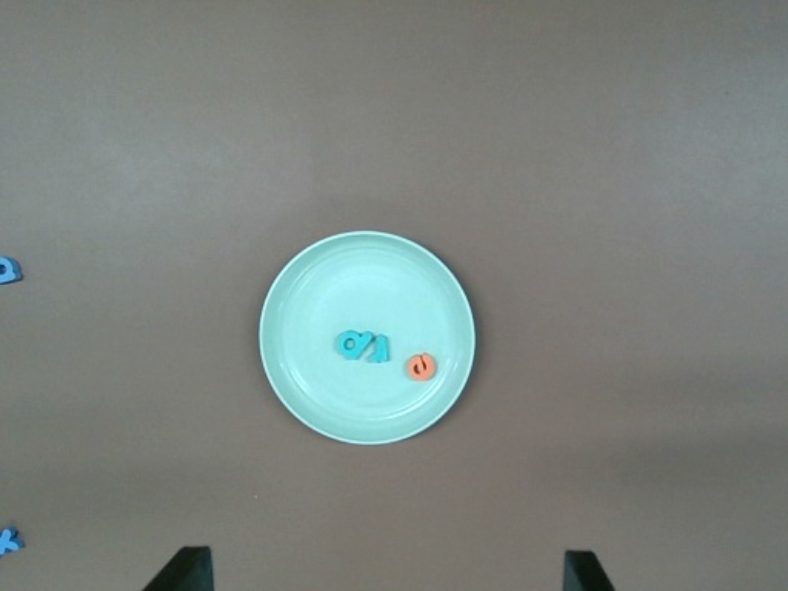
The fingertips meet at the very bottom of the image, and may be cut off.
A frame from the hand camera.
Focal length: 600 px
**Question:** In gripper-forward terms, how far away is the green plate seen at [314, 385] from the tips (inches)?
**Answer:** 16 inches.

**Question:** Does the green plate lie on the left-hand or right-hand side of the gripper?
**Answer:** Left.

